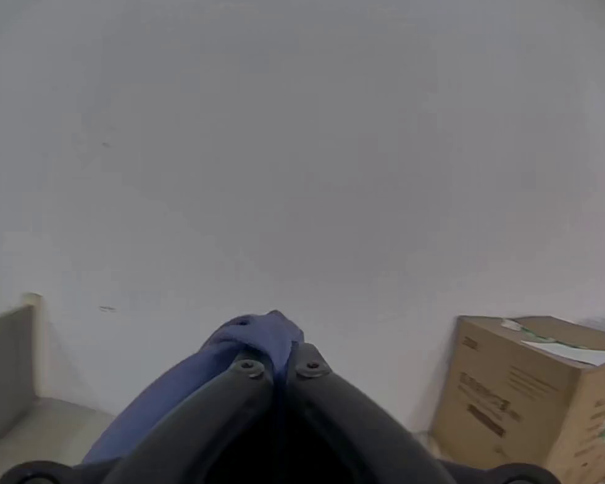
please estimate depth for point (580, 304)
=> Roughly 139.1 centimeters from the viewpoint.
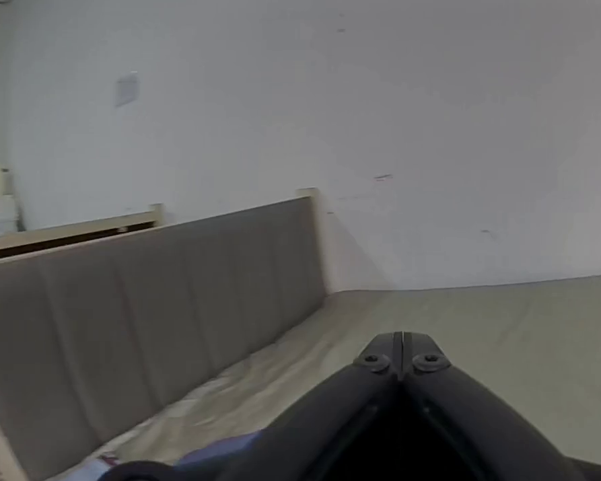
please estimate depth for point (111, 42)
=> Roughly 189.1 centimeters from the viewpoint.
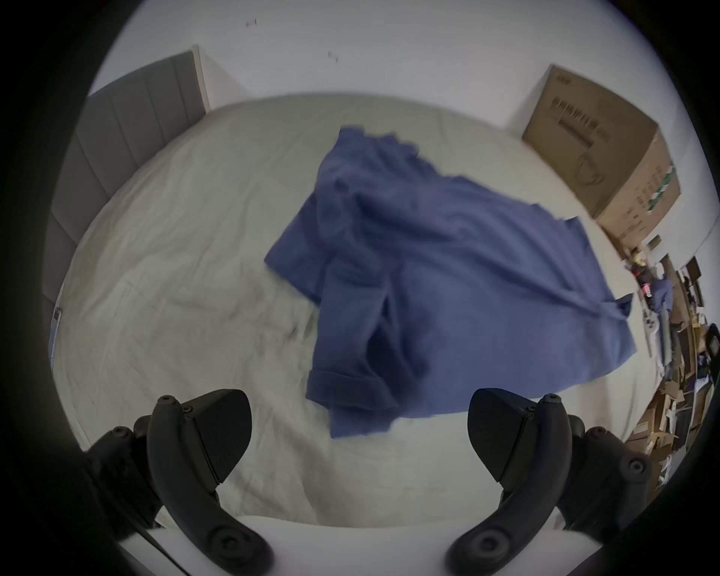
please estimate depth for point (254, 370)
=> Roughly 14.8 centimeters from the viewpoint.
